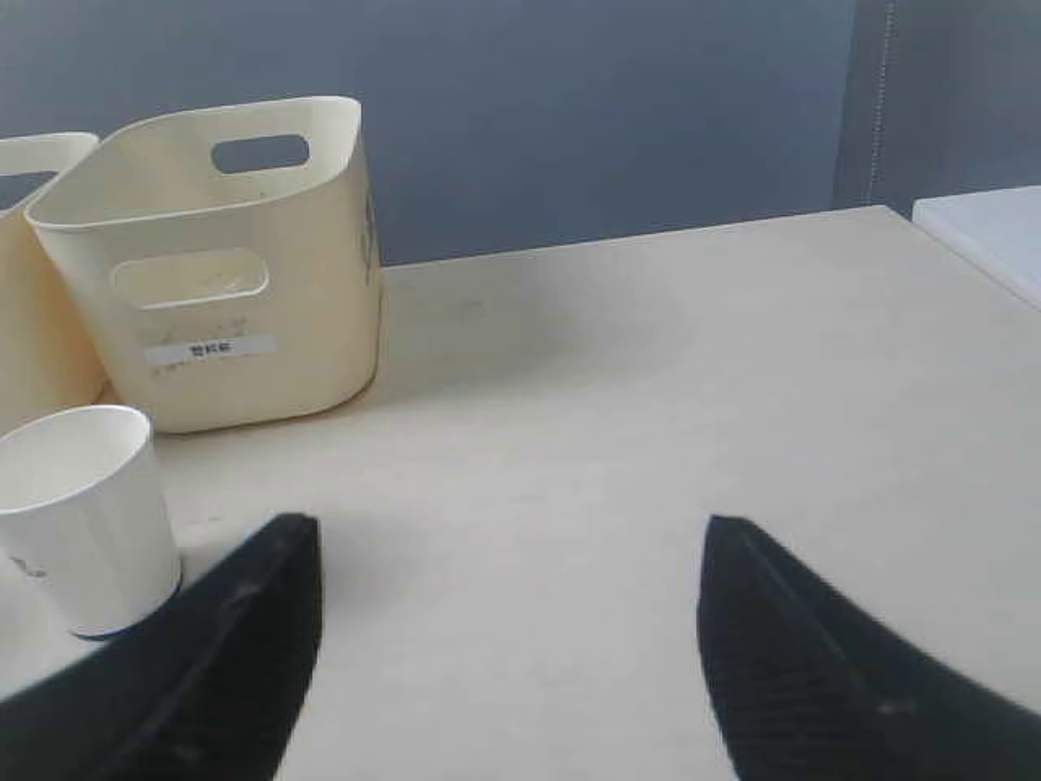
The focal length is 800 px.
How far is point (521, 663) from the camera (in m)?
0.330
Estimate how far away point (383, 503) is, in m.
0.423
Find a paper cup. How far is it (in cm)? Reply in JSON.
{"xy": [90, 513], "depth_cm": 32.1}
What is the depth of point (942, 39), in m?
0.836
